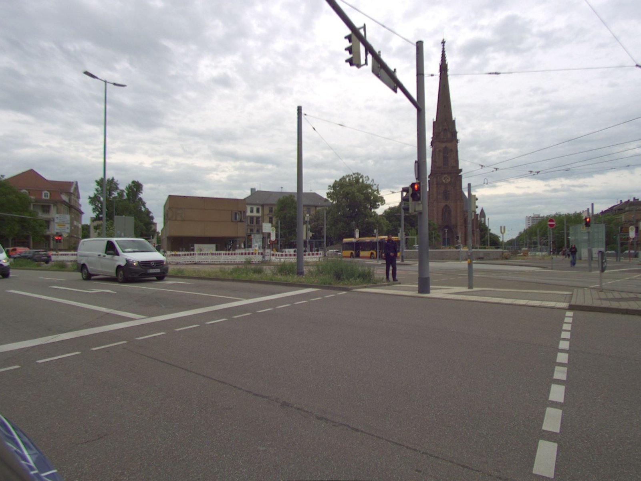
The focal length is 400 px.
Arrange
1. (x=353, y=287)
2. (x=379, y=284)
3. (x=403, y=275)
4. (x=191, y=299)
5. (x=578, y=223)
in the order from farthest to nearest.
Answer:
(x=578, y=223)
(x=403, y=275)
(x=379, y=284)
(x=353, y=287)
(x=191, y=299)

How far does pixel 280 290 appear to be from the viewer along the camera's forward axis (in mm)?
12442

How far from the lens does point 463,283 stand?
14.8 meters

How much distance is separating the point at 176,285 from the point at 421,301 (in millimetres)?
9404

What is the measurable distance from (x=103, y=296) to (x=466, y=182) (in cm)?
1188

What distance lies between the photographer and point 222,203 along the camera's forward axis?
49943mm

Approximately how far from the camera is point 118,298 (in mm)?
11628

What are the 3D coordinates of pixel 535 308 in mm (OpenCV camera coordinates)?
(4439, 1370, 8114)

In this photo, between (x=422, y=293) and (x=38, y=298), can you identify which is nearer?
(x=422, y=293)

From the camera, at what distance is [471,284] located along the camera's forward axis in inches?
577

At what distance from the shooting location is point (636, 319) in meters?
6.71

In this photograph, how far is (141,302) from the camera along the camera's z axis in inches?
417

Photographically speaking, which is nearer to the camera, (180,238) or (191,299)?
(191,299)

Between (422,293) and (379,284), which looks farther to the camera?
(379,284)

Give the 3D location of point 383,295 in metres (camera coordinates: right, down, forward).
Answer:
(1.71, 1.44, 10.72)

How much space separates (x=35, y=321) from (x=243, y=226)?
1697 inches

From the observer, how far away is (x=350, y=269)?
14661mm

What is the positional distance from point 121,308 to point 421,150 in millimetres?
8850

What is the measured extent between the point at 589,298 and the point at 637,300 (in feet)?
2.79

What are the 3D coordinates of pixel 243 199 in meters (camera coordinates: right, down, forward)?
(-9.74, -4.98, 50.94)

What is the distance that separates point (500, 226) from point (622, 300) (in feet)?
157

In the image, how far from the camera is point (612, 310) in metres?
7.67

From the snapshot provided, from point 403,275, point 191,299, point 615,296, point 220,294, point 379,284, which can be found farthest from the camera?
point 403,275
